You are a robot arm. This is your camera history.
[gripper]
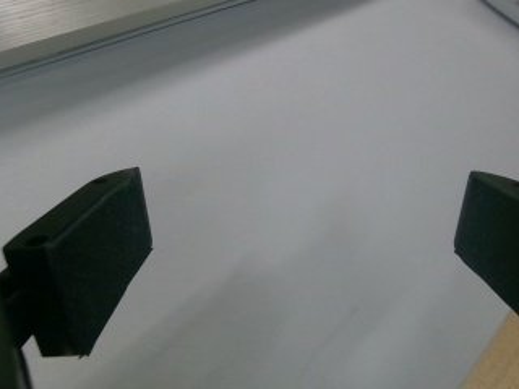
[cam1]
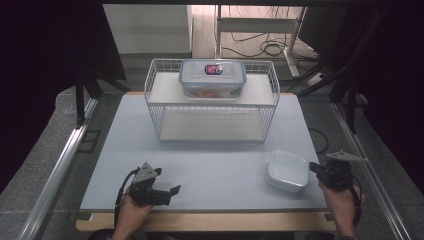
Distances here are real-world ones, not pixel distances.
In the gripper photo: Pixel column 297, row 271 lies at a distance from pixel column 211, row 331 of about 4 centimetres.
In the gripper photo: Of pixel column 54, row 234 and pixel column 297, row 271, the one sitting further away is pixel column 297, row 271.
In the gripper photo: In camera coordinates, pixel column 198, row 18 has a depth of 25 centimetres.
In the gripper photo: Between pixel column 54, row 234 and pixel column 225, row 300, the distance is 8 centimetres.
